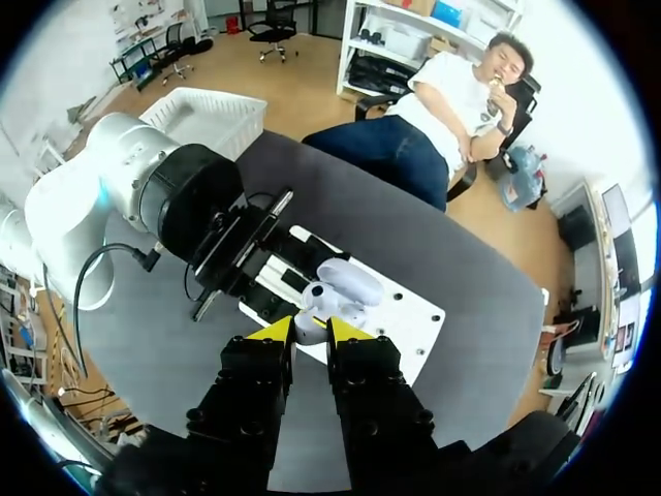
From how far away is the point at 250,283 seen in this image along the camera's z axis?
156mm

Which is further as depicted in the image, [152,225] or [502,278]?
[502,278]

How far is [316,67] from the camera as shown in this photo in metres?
1.911

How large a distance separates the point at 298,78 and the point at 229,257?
7.761ft

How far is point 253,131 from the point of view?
1.319 ft

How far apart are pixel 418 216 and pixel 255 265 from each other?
0.997ft

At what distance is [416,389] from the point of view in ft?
0.882

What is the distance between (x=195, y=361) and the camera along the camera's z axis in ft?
0.877

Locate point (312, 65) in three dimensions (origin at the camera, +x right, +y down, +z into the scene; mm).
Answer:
(-69, -2027, 1930)

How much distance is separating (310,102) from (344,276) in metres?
1.921

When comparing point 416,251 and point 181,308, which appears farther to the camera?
point 416,251

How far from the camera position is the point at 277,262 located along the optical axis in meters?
0.327

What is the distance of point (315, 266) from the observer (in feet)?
0.534

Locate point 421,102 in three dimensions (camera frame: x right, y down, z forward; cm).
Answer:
(42.6, -56.9, 69.6)

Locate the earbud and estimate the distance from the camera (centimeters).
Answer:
[308, 322], 10.3 centimeters

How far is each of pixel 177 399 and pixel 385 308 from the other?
38.5cm

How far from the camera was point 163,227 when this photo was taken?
9.3 centimetres

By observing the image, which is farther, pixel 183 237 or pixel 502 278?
pixel 502 278

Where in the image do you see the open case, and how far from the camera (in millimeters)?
(349, 284), 140 millimeters
